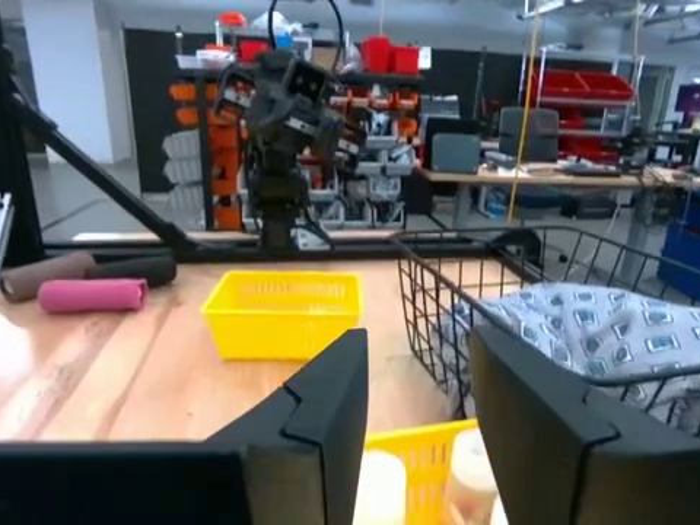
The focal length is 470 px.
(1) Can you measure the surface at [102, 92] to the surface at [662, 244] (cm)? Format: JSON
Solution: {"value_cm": 440.9}
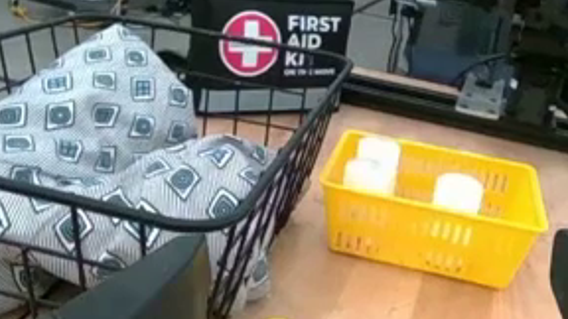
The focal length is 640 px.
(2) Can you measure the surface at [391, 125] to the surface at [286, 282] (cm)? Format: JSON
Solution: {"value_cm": 34.7}
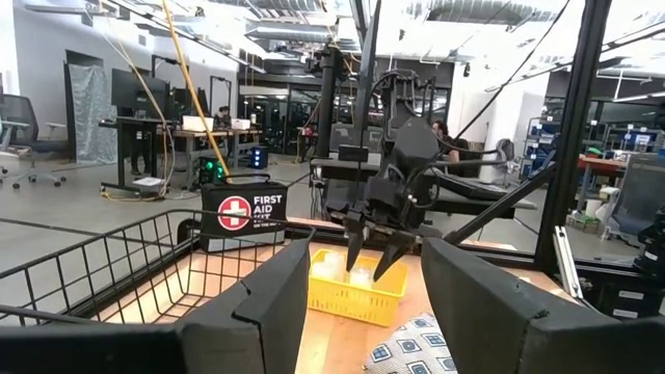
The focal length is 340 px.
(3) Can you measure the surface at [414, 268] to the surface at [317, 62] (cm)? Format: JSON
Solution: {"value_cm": 84.2}
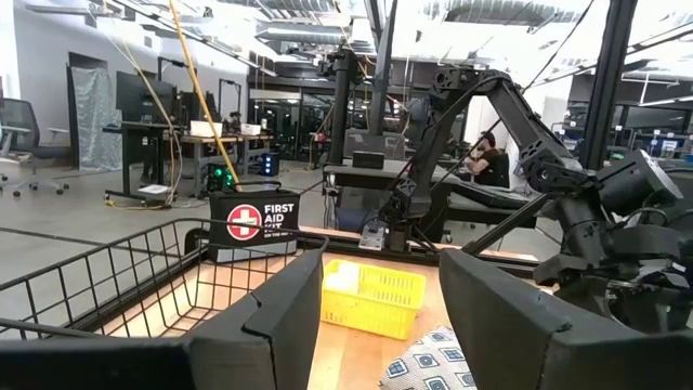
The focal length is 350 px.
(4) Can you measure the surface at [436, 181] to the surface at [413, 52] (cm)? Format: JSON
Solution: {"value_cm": 408.5}
